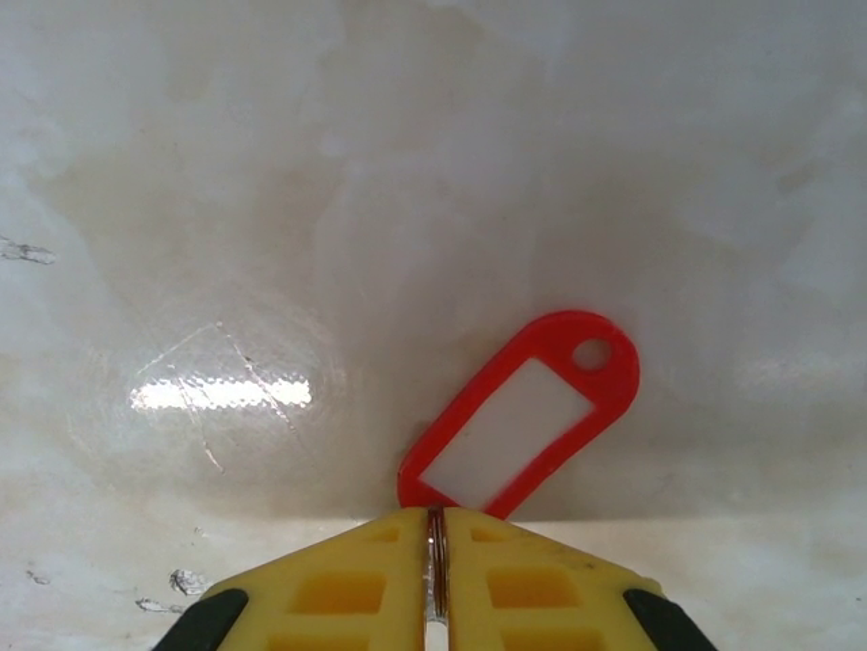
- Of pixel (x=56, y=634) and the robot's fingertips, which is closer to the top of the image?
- the robot's fingertips
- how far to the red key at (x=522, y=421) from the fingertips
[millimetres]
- 25 millimetres
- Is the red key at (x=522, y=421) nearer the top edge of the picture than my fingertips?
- yes
